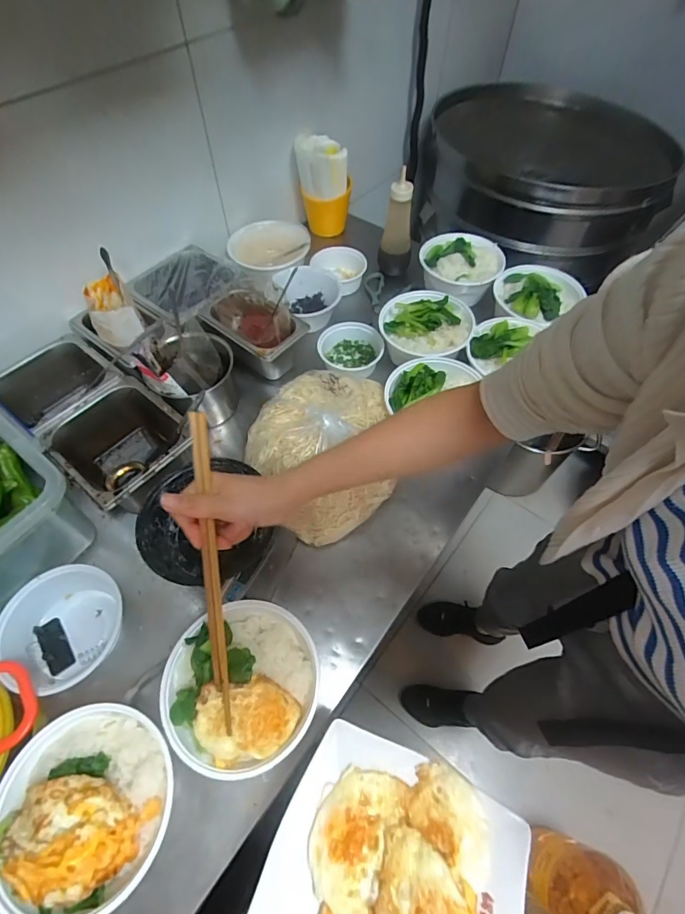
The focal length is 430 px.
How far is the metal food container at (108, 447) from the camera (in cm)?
63.6
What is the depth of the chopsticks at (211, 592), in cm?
41.6
